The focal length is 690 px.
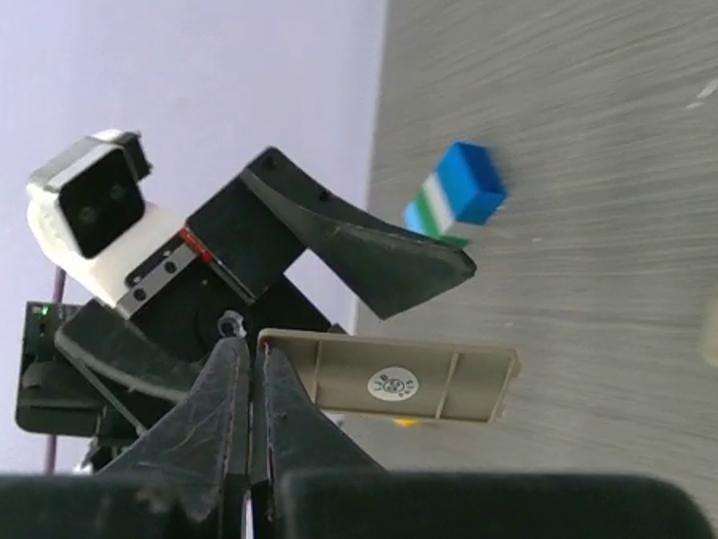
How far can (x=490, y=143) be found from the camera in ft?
2.078

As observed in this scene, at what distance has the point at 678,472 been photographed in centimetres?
43.8

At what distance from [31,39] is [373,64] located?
395 mm

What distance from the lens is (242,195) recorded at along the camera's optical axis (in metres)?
0.328

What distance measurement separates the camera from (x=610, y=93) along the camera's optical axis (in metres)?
0.520

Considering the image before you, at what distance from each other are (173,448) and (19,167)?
0.737m

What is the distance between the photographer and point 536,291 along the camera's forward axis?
1.838 feet

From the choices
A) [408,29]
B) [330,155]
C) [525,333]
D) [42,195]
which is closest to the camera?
[42,195]

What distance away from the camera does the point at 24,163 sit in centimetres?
72.1

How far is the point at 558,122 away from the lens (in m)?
0.561

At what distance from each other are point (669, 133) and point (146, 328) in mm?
358

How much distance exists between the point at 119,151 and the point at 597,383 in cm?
35.9

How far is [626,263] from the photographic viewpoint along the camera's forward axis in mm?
491

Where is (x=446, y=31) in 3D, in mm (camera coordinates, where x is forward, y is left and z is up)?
(714, -85, 239)

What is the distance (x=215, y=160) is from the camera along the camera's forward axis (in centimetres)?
82.4

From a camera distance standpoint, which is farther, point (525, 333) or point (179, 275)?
point (525, 333)

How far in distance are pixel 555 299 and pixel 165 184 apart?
0.469m

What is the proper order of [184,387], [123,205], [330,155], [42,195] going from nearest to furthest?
[184,387], [42,195], [123,205], [330,155]

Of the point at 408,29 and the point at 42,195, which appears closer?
the point at 42,195

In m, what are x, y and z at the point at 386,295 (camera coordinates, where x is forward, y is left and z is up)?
(0.319, -0.011, -0.012)

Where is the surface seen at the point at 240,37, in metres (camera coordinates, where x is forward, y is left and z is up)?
(0.839, 0.147, 0.285)

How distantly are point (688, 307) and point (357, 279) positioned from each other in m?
0.236

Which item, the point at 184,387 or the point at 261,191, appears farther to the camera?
the point at 261,191
